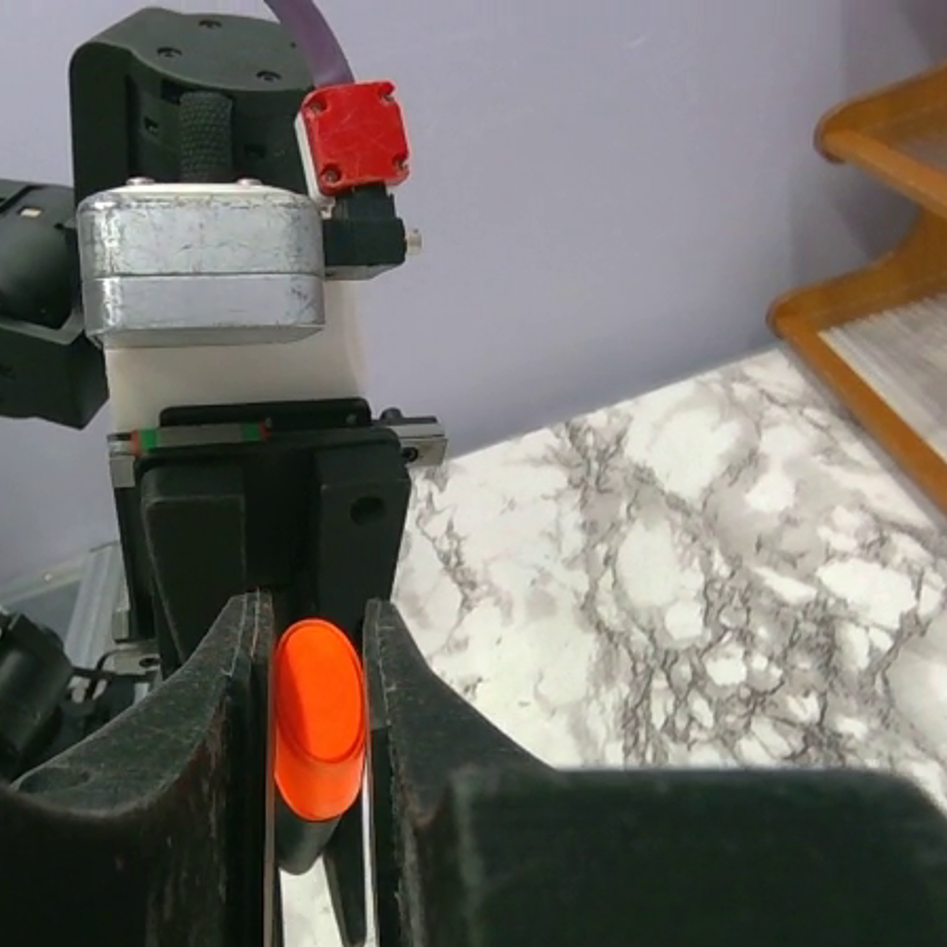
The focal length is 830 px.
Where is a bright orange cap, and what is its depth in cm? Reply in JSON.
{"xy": [317, 665], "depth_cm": 13.6}
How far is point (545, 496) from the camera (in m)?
0.639
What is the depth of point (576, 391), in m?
0.739
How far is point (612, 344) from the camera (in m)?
0.716
